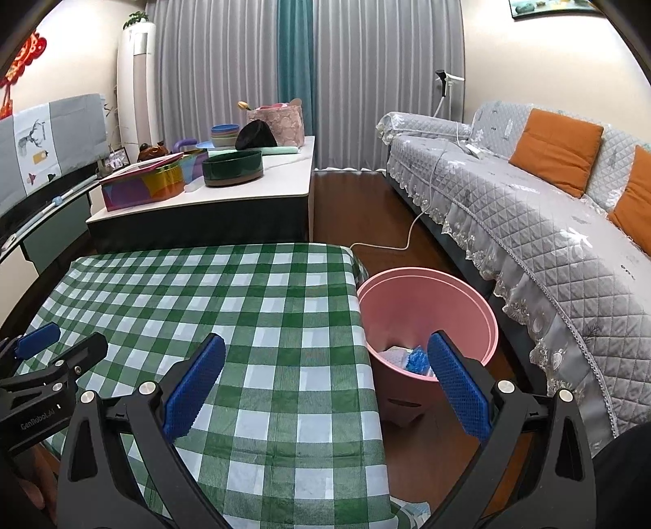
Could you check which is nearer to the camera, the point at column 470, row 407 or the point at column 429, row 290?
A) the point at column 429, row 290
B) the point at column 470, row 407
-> B
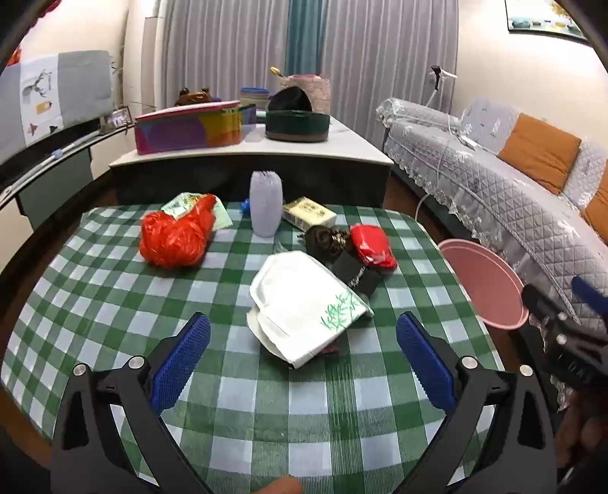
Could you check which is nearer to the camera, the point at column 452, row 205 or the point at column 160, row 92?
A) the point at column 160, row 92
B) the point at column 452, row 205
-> B
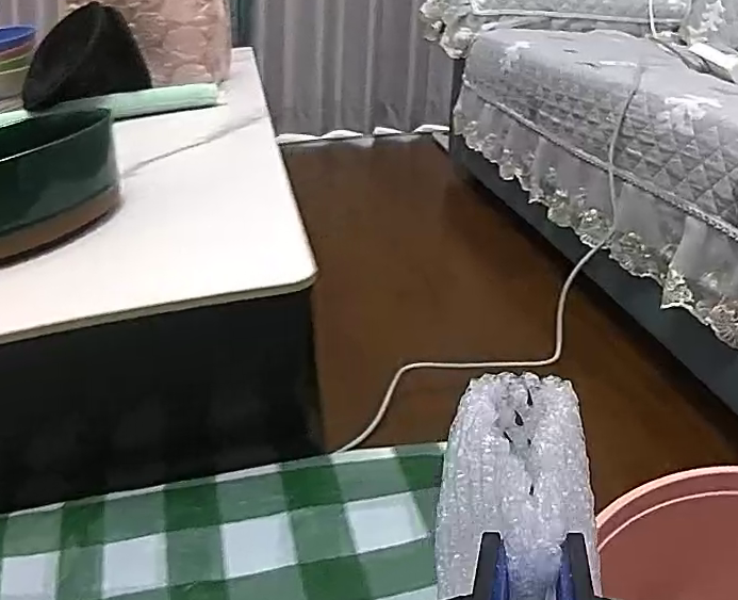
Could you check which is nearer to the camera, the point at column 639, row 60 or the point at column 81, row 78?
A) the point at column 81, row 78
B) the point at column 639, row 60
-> A
